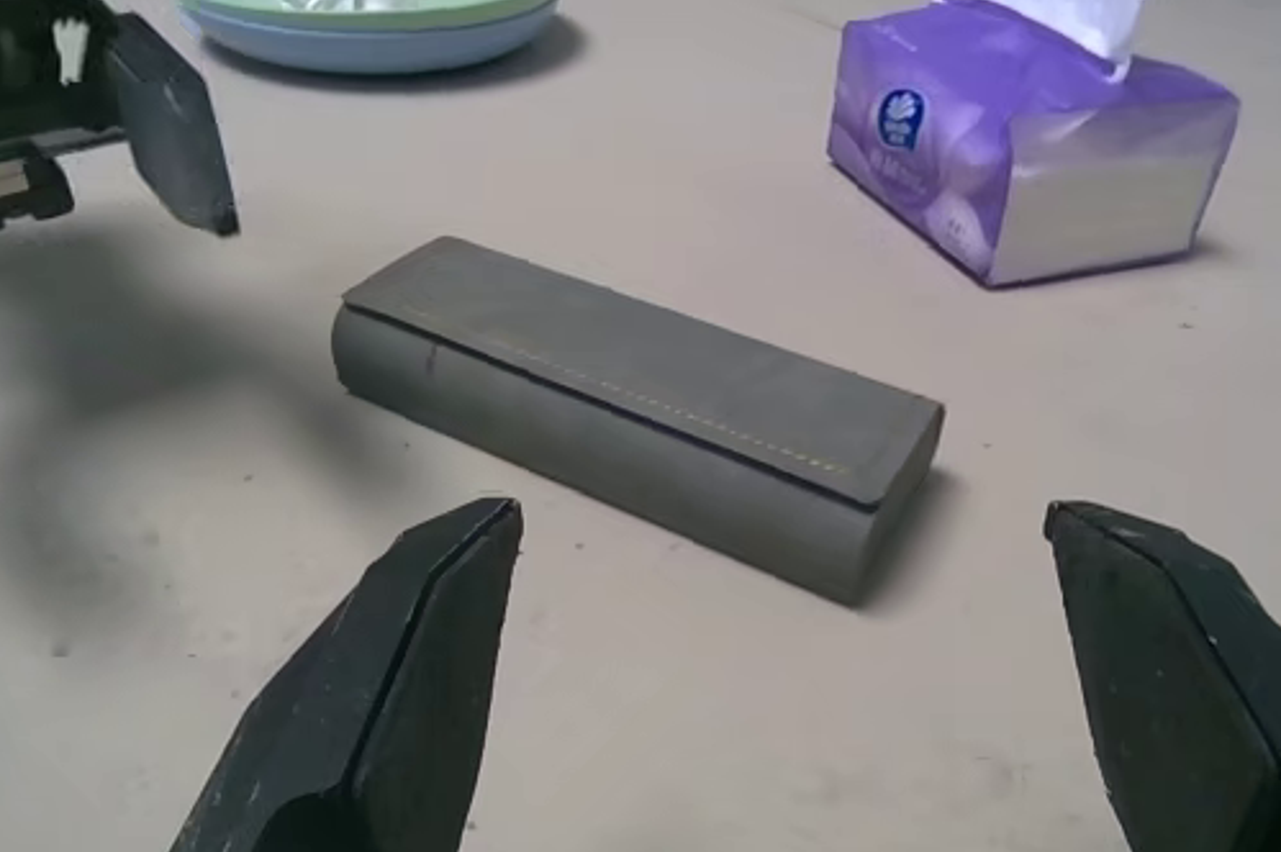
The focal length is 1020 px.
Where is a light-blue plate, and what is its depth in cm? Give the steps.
Pixel: (337, 52)
Opposite edges: (206, 37), (537, 35)
Size in the image = √((537 - 206)² + (37 - 35)²) = 331 px
Physical size ≈ 15.5 cm
Depth = focal length × physical size / size in the image = 1020 × 15.5 / 331 = 47.8 cm
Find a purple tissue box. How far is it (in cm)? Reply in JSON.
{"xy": [1038, 157], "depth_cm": 33.0}
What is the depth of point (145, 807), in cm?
17.0
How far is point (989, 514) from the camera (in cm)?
25.2
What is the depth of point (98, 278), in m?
0.31
